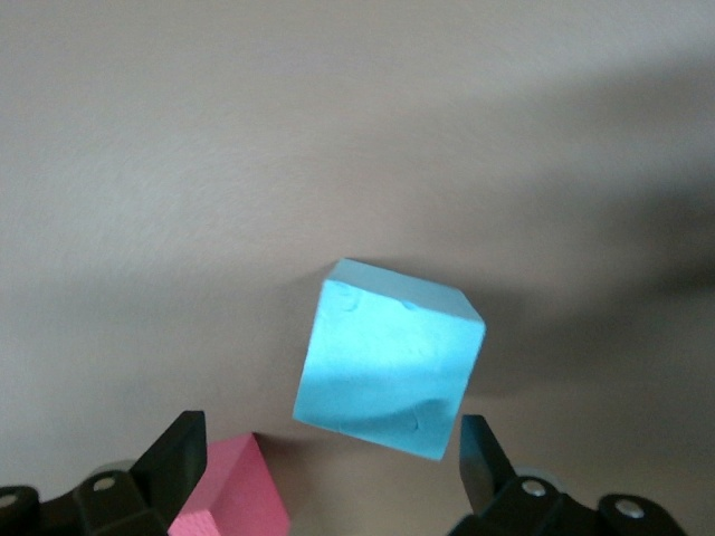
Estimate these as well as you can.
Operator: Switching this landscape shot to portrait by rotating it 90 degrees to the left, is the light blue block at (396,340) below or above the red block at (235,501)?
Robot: above
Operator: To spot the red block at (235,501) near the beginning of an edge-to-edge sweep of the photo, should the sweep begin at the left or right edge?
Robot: left
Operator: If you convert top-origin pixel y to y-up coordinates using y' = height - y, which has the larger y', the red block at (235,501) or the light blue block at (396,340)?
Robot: the light blue block
